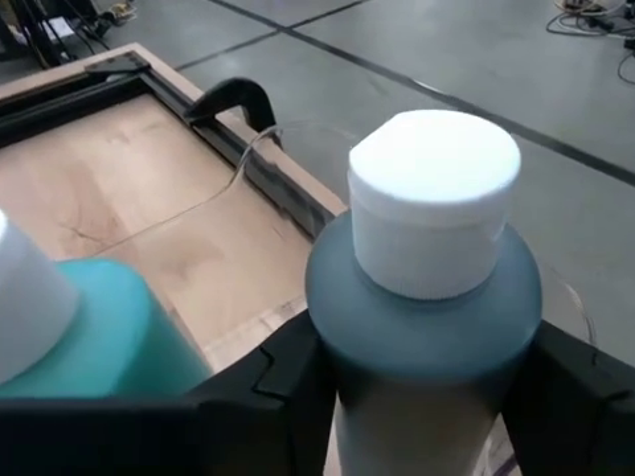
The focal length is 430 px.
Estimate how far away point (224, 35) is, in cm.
303.8
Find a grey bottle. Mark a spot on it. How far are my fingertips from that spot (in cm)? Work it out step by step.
Where the fingertips would meet: at (414, 313), depth ≈ 10.9 cm
Grey bottle: at (426, 291), depth ≈ 7.3 cm
Ahead = object depth - fingertip depth = 7.3 - 10.9 = -3.6 cm
Right of the fingertips ≈ -0.1 cm
Down from the fingertips ≈ -1.0 cm
Total distance = sqrt(ahead^2 + right^2 + down^2) = sqrt((-3.6)^2 + (-0.1)^2 + (-1.0)^2) = 3.7 cm
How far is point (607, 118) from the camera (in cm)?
191.8
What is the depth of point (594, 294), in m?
1.275
